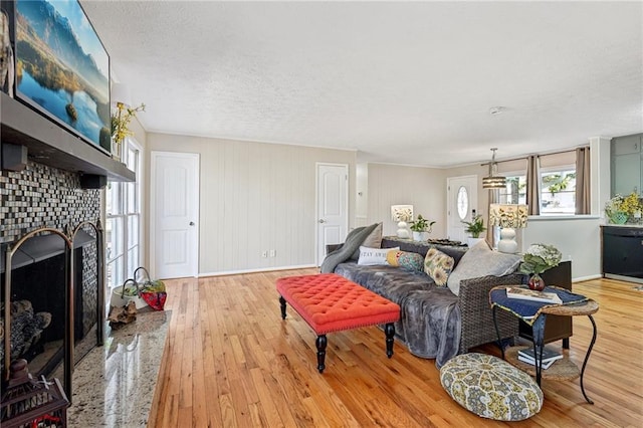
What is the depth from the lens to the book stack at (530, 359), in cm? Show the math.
Opposite edges: (518, 359), (563, 356)
Physical size parallel to the image plane ~ 31.1 cm
Apparent size = sqrt((563 - 518)**2 + (359 - 356)**2) = 45 px
Focal length ~ 310 px
Depth = focal length * physical size / apparent size = 310 * 31.1 / 45 = 214.2 cm
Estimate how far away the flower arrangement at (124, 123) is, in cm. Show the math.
Opposite edges: (130, 105), (116, 143)
Physical size parallel to the image plane ~ 30.8 cm
Apparent size = sqrt((130 - 116)**2 + (143 - 105)**2) = 40 px
Depth = focal length * physical size / apparent size = 310 * 30.8 / 40 = 238.7 cm
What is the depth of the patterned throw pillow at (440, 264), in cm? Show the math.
Opposite edges: (449, 256), (435, 284)
Physical size parallel to the image plane ~ 30.1 cm
Apparent size = sqrt((449 - 435)**2 + (284 - 256)**2) = 31 px
Depth = focal length * physical size / apparent size = 310 * 30.1 / 31 = 301.0 cm
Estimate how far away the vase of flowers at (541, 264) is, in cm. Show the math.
Opposite edges: (555, 247), (528, 286)
Physical size parallel to the image plane ~ 32.1 cm
Apparent size = sqrt((555 - 528)**2 + (286 - 247)**2) = 47 px
Depth = focal length * physical size / apparent size = 310 * 32.1 / 47 = 211.7 cm
